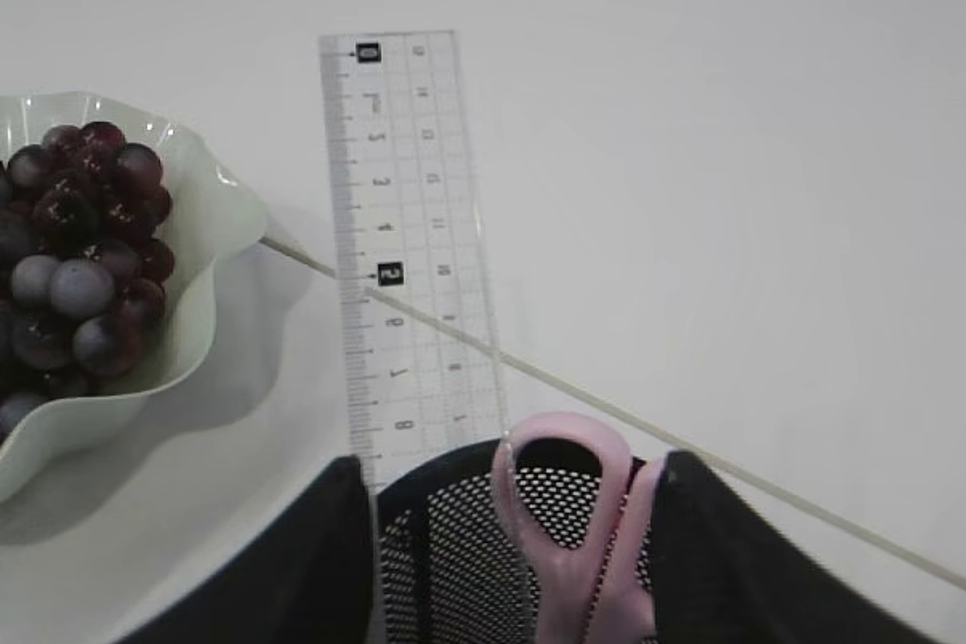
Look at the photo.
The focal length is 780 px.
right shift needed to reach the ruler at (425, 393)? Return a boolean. False
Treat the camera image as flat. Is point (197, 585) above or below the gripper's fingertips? Point (197, 585) appears below the gripper's fingertips in the camera image.
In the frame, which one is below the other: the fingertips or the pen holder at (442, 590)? The pen holder at (442, 590) appears below the fingertips in the frame.
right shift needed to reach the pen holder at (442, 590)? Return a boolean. False
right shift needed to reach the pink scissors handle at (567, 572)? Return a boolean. True
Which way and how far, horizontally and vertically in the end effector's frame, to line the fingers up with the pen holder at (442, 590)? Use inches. In the end effector's frame, pointing the fingers straight at the pen holder at (442, 590) calls for a shift of 0.5 inches left and 2.0 inches down.
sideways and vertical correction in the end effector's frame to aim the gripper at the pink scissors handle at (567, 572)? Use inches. Move the gripper 0.5 inches right and 1.5 inches down.
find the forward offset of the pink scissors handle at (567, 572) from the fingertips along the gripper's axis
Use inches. 0.7 inches or so.
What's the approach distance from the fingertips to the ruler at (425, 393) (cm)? 3.1 centimeters from the fingertips.
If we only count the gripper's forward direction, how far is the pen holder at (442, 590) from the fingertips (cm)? Still 3.0 centimeters.
